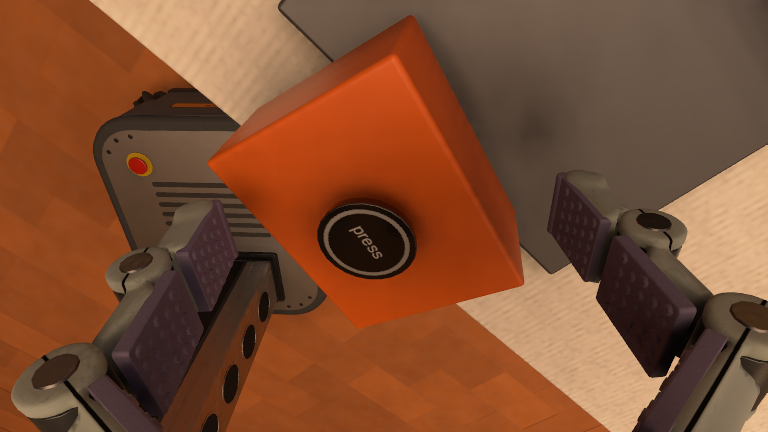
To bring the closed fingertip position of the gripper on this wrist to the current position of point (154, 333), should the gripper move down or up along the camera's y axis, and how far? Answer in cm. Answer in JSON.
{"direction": "down", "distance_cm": 2.7}

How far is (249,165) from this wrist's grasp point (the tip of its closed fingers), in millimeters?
52

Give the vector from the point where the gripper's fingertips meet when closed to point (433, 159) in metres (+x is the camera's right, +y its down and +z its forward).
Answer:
(0.014, -0.017, -0.006)

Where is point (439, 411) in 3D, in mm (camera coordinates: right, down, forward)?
(201, 708, 1527)

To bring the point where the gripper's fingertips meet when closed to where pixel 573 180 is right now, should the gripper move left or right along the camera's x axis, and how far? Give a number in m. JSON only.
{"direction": "right", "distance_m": 0.055}

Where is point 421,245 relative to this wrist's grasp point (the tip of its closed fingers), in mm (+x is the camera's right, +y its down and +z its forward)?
(12, 12, 17)

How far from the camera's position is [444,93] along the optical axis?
152 millimetres

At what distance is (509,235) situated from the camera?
16.6 centimetres

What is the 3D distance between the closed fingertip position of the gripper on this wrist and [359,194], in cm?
1.4

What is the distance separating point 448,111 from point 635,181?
0.100 meters

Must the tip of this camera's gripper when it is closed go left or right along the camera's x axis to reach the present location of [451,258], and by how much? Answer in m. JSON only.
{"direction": "right", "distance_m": 0.023}

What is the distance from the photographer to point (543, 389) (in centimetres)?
142.3

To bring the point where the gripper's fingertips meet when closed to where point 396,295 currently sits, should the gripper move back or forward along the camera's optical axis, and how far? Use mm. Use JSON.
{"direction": "forward", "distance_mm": 36}

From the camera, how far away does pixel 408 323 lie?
129.7 centimetres

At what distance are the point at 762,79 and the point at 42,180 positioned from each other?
4.602 feet

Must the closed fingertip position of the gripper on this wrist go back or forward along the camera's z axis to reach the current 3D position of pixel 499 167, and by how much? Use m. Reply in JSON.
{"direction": "forward", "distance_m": 0.048}

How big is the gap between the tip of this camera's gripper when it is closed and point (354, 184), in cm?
1.7

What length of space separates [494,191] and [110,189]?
2.807 ft

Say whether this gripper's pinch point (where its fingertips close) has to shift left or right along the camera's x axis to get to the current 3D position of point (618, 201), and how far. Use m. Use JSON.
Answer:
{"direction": "right", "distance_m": 0.063}

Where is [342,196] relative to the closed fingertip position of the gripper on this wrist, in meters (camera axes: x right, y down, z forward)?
(-0.017, -0.006, 0.009)
